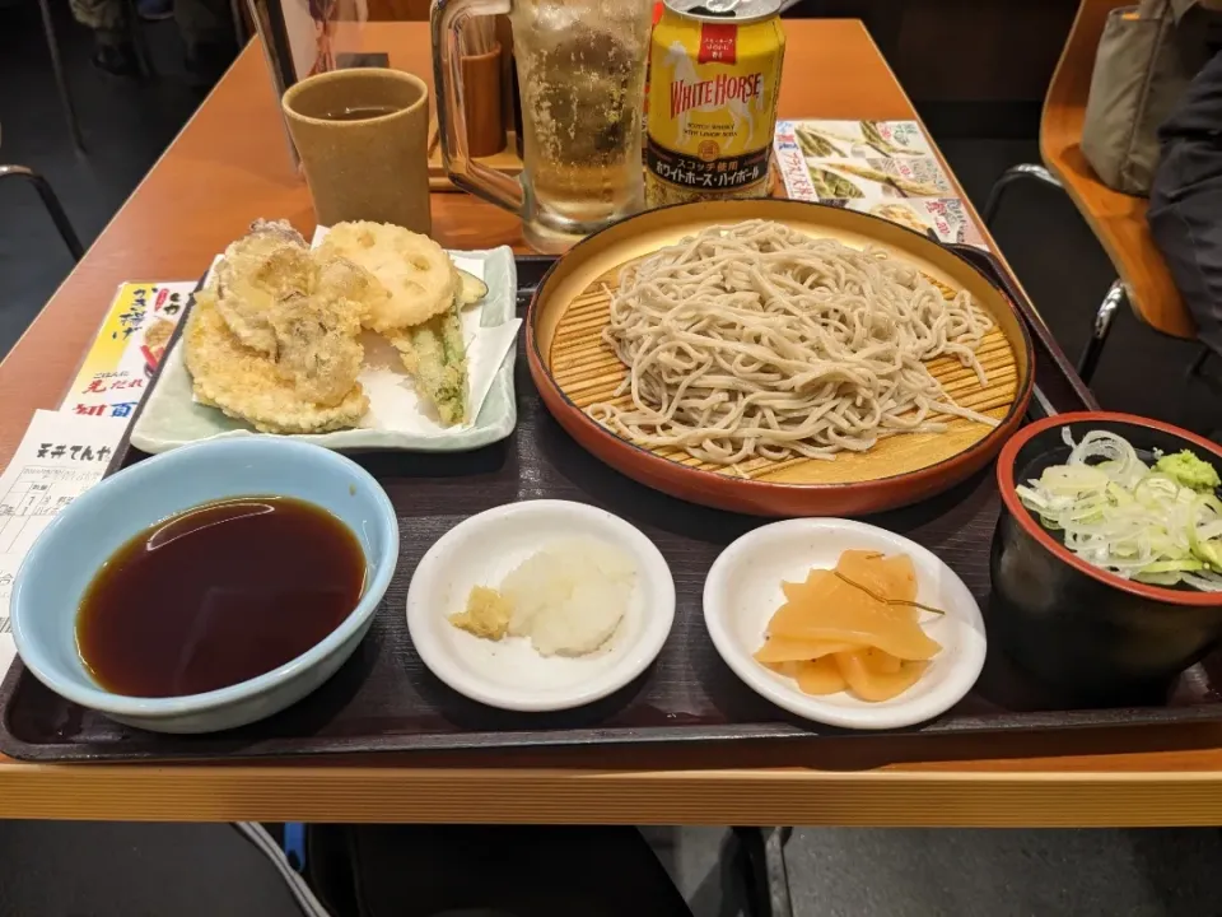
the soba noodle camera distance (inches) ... 20
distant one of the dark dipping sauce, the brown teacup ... brown teacup
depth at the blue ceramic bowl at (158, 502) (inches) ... 17
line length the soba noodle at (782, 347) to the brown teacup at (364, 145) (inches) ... 8
